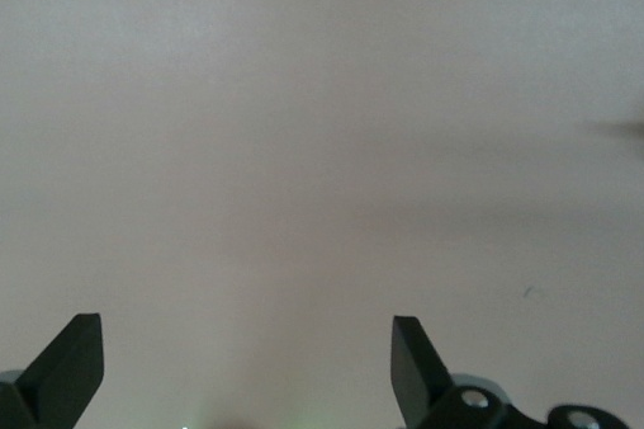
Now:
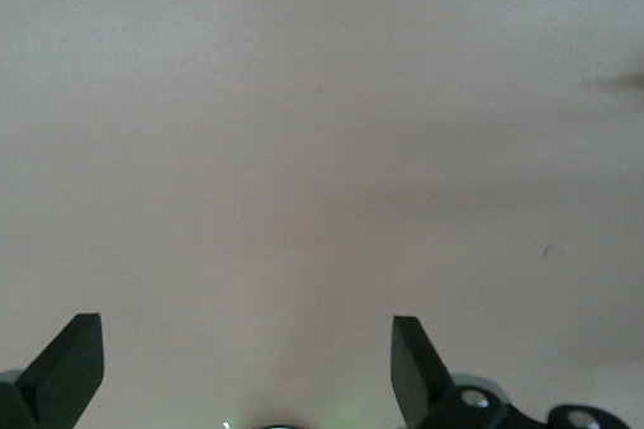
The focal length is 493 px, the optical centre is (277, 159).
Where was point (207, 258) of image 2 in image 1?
[182, 260]
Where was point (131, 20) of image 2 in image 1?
[130, 12]
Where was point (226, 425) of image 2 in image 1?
out of view
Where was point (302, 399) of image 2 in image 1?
[264, 412]
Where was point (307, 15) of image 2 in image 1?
[309, 26]
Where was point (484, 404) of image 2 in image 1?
on the gripper
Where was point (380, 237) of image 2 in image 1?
[360, 259]
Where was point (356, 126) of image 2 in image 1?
[347, 143]
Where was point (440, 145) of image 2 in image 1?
[430, 172]
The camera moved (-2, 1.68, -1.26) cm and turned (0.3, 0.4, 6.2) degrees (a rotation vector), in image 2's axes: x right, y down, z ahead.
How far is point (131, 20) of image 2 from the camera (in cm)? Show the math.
Same point in image 1: (130, 12)
Lens distortion: small
Corrected for the turn = (130, 12) rotated by (-0.3, -0.4, -6.2) degrees = (112, 31)
Shift in x = 112 - 131 = -19 px
Pixels from centre = 112 - 277 = -165 px
Depth = (focal length * move right - pixels from centre * move ahead) / shift = (493 * (-2) - (-165) * (-1.26)) / (-19) = (-986 - 207.9) / (-19) = -1193.9 / (-19) = 62.8 cm
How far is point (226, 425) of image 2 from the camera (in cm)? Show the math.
Same point in image 1: out of view, so can't triangulate
Estimated depth ~ 72.3 cm
